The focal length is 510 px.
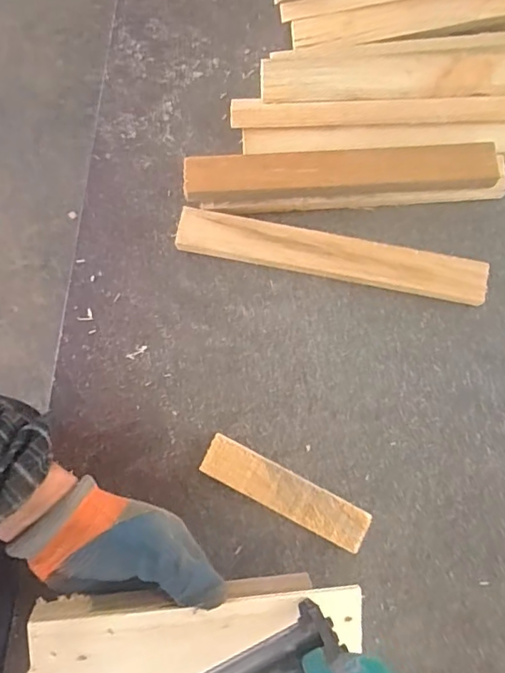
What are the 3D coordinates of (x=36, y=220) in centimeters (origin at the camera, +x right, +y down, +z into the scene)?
(-57.5, -30.8, 136.3)

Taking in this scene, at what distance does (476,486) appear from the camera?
473 millimetres

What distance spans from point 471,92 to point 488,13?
0.09 m

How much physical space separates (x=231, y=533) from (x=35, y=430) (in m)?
0.21

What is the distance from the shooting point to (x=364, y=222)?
523 millimetres

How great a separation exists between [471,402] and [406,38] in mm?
374

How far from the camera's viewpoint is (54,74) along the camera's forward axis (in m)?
1.47

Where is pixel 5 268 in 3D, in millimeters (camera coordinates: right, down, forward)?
(-649, -179, 1348)

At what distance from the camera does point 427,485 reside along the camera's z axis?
472 mm

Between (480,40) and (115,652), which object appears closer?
(115,652)

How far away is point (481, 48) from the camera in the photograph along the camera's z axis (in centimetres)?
50.6

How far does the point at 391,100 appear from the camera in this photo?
51.6cm

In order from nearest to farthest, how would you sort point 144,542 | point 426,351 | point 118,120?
point 144,542
point 426,351
point 118,120

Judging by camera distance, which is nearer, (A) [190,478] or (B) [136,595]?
(B) [136,595]

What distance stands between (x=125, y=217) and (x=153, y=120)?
113 mm

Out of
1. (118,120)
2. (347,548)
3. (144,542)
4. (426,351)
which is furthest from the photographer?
(118,120)

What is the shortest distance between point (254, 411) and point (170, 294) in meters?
0.14

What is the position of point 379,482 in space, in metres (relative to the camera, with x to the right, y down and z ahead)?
(0.117, 0.134, 0.473)

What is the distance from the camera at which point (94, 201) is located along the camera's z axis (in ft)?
1.79

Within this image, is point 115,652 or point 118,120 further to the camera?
point 118,120

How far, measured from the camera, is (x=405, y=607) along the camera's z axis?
1.481 feet

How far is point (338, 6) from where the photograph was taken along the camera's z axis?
52.0 cm

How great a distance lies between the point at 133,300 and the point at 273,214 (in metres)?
0.17
